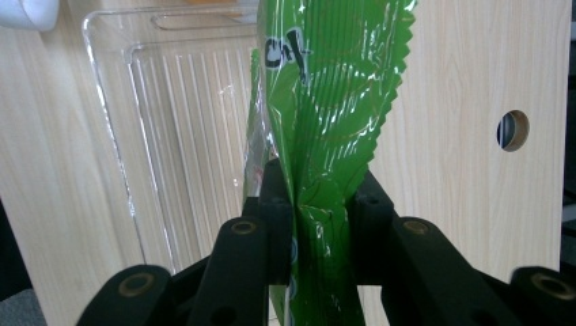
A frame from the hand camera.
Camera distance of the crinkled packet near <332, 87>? About 7 centimetres from the camera.
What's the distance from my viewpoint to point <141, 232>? 26 centimetres, roughly.
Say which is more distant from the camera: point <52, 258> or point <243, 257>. Point <52, 258> is farther.
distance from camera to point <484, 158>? 34 centimetres, roughly.
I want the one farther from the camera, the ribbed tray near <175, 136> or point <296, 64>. The ribbed tray near <175, 136>, it's more distant.
